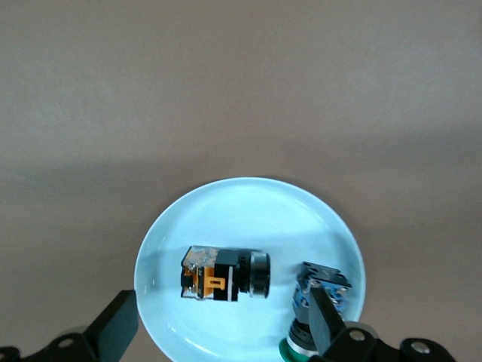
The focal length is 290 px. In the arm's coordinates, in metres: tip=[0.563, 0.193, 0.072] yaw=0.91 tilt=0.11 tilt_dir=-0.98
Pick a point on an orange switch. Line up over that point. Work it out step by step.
Orange switch: at (224, 274)
Where the gripper would land: (232, 252)
Offset right in the image: about -0.005 m
Offset up in the image: about -0.011 m
Image right, in the arm's axes = (cos(yaw), sin(yaw)) = (cos(0.91), sin(0.91)) = (0.614, 0.790)
Image up, in the arm's axes = (-sin(yaw), cos(yaw)) = (-0.790, 0.614)
Move = offset right * image right + offset up * image up = -0.005 * (0.614, 0.790) + (-0.011) * (-0.790, 0.614) = (0.006, -0.011) m
Goal = tip + move = (0.563, 0.193) + (0.006, -0.011) = (0.569, 0.182) m
Distance to move = sqrt(0.006^2 + (-0.011)^2) = 0.013 m
Lined up before moving (within 0.02 m)? 0.013 < 0.02, so yes
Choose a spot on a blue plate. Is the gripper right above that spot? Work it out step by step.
Blue plate: at (225, 219)
Where the gripper would land: (232, 252)
Offset right in the image: about -0.006 m
Offset up in the image: about 0.019 m
Image right, in the arm's axes = (cos(yaw), sin(yaw)) = (cos(0.91), sin(0.91)) = (0.614, 0.790)
Image up, in the arm's axes = (-sin(yaw), cos(yaw)) = (-0.790, 0.614)
Move = offset right * image right + offset up * image up = -0.006 * (0.614, 0.790) + 0.019 * (-0.790, 0.614) = (-0.019, 0.007) m
Goal = tip + move = (0.563, 0.193) + (-0.019, 0.007) = (0.544, 0.200) m
Distance to move = sqrt((-0.019)^2 + 0.007^2) = 0.02025 m
Lined up (within 0.02 m)? 0.02025 >= 0.02, so no
